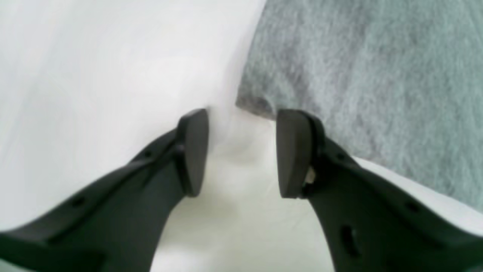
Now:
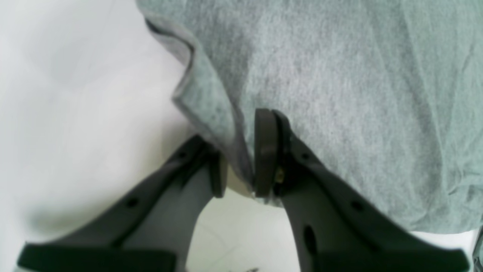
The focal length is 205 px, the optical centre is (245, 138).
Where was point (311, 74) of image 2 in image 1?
[427, 46]
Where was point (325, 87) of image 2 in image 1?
[441, 61]
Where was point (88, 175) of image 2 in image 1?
[232, 106]
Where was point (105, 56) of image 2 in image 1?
[253, 17]
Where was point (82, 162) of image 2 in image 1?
[229, 96]
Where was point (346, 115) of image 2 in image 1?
[463, 91]
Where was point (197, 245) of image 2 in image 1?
hidden
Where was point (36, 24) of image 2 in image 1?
out of view
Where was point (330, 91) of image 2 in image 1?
[446, 66]
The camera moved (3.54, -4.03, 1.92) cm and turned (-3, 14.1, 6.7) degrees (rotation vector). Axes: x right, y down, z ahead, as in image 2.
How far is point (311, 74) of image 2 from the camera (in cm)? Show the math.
Same point in image 1: (427, 46)
Lens distortion: small
Corrected for the turn = (427, 46) rotated by (3, -14.1, -6.7) degrees = (345, 33)
Disparity in y = 33 − 74 = -41 px
Pixels from centre = 33 − 138 = -105 px
Depth = (focal length × move down − pixels from centre × move ahead) / disparity = (205 × (-4.03) − (-105) × 1.92) / (-41) = (-826.15 − (-201.6)) / (-41) = -624.55 / (-41) = 15.2 cm
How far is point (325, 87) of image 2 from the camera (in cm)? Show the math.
Same point in image 1: (441, 61)
Lens distortion: small
Corrected for the turn = (441, 61) rotated by (3, -14.1, -6.7) degrees = (356, 46)
Disparity in y = 46 − 87 = -41 px
Pixels from centre = 46 − 138 = -92 px
Depth = (focal length × move down − pixels from centre × move ahead) / disparity = (205 × (-4.03) − (-92) × 1.92) / (-41) = (-826.15 − (-176.64)) / (-41) = -649.51 / (-41) = 15.8 cm
